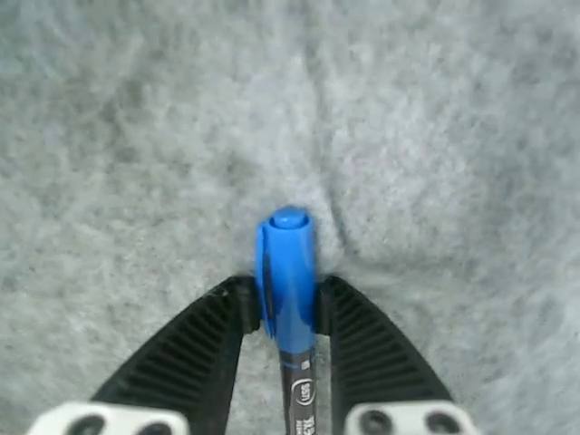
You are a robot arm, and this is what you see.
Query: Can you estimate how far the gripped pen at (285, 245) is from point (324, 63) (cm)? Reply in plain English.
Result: Straight line: 5.0 cm.
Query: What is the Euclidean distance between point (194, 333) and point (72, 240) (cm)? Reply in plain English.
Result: Around 5.2 cm, point to point.
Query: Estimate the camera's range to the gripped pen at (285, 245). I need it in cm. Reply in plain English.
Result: The depth is 11.6 cm.
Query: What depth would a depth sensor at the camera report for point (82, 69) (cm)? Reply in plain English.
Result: Depth: 10.4 cm.
